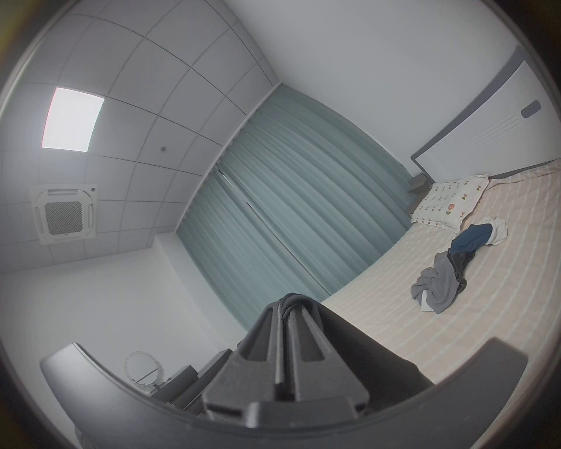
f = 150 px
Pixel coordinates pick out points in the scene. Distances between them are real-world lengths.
The segment joining the spot at (158, 138) and the spot at (224, 241) has a length of 6ft.
The spot at (347, 253) sits 5ft from the camera.
Of the spot at (158, 138) and the spot at (203, 312), the one in front from the camera's view is the spot at (158, 138).
The distance separating the spot at (263, 204) and the spot at (169, 306) is roughly 8ft.
Relative to the camera, the spot at (169, 306) sits at a depth of 7ft.
As far as I can tell, the spot at (224, 241) is 8ft from the camera.
The estimated depth of the spot at (342, 116) from the camera is 5ft.
The range from the camera to the spot at (263, 204) is 7ft.
